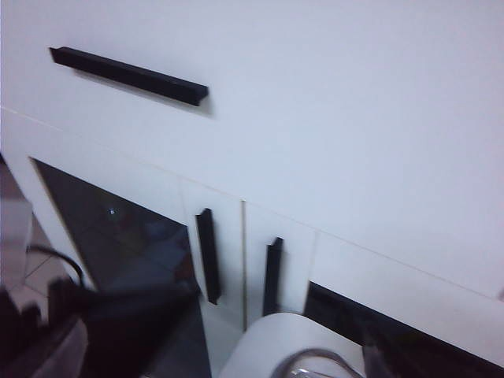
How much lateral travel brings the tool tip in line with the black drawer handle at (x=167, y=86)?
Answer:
0.058m left
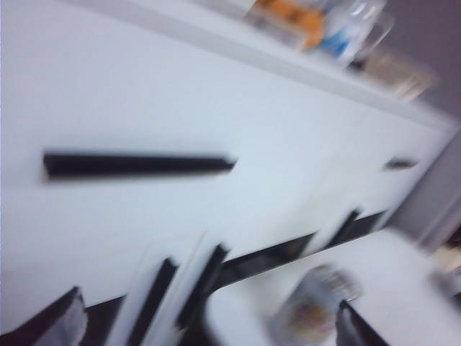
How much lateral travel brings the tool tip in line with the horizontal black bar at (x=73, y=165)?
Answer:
0.086m left
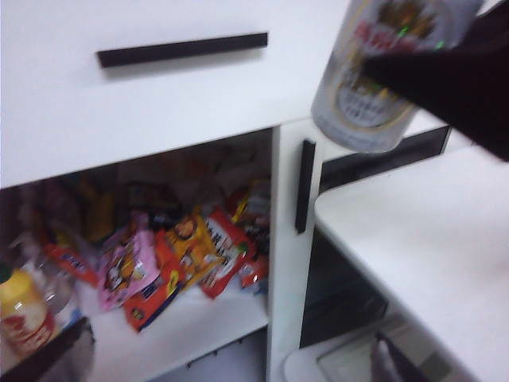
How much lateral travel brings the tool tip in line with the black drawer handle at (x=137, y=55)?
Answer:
0.091m left
